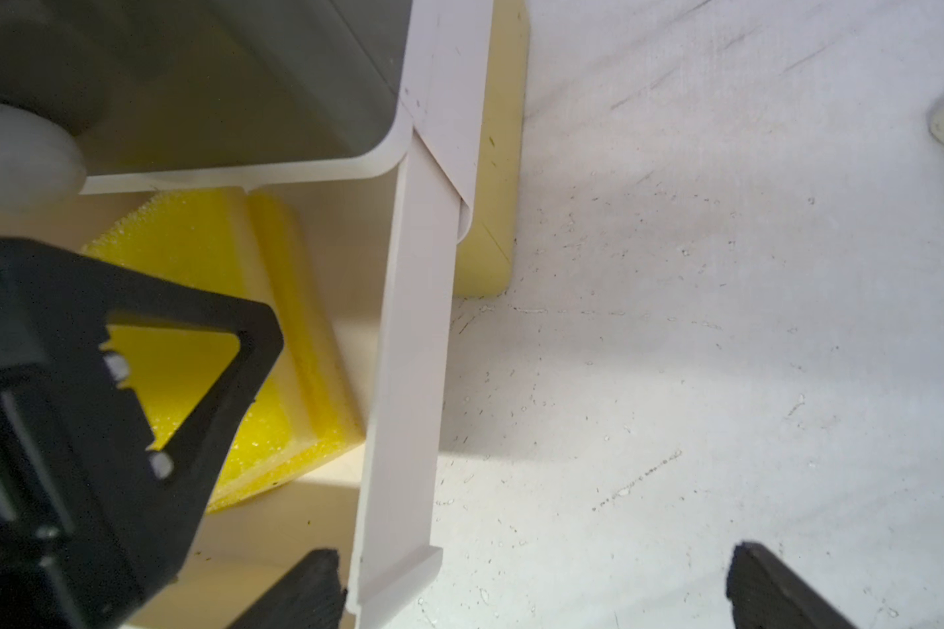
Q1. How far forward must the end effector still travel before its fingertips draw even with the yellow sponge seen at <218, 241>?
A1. about 10.6 cm

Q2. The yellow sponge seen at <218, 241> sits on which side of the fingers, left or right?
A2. left

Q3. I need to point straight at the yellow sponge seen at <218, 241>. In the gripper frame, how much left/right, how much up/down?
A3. left 12.4 cm and up 3.4 cm

